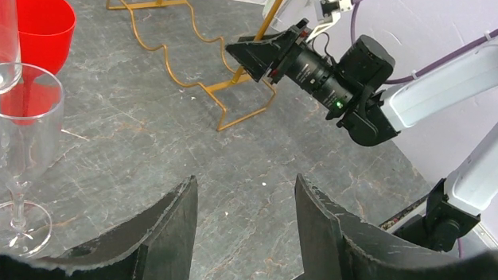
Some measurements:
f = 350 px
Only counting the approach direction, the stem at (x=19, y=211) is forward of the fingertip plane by 9.1 cm.
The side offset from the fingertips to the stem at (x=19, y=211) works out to 24.0 cm to the left.
